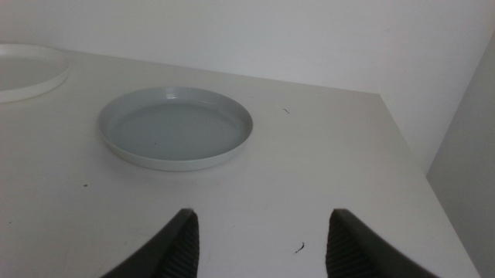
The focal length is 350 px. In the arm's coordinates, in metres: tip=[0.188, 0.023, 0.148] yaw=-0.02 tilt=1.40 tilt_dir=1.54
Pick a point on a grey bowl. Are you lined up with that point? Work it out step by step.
Grey bowl: pixel (176, 125)
Going straight down, the gripper lands: below the image
Error right in the image ≈ -0.087 m
Error up in the image ≈ 0.311 m
Image right, in the arm's axes = (cos(yaw), sin(yaw)) = (cos(-0.02), sin(-0.02)) = (1.000, -0.020)
Image up, in the arm's axes = (-sin(yaw), cos(yaw)) = (0.020, 1.000)
Move = error right · image right + error up · image up = -0.087 · (1.000, -0.020) + 0.311 · (0.020, 1.000) = (-0.081, 0.313) m
Target = tip + move = (0.188, 0.023) + (-0.081, 0.313) = (0.107, 0.336) m
Distance to move = √((-0.081)² + 0.313²) = 0.323 m
Lined up (within 0.02 m)? 0.323 ≥ 0.02, so no
